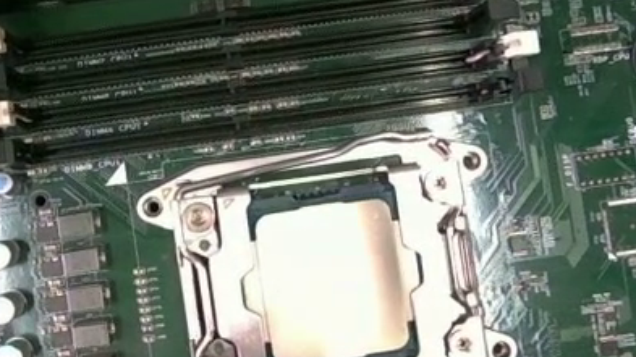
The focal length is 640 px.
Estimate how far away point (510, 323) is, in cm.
18.6
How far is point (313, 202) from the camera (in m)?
0.180
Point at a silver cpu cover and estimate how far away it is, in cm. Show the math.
Position in the image: (327, 259)
Edges: (185, 300), (473, 255)
Apparent span = √((473 − 185)² + (300 − 255)²) = 291 px
Real span ≈ 8.3 cm
Depth = focal length × real span ÷ apparent span = 640 × 8.3 ÷ 291 = 18.3 cm
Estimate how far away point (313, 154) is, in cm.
18.5
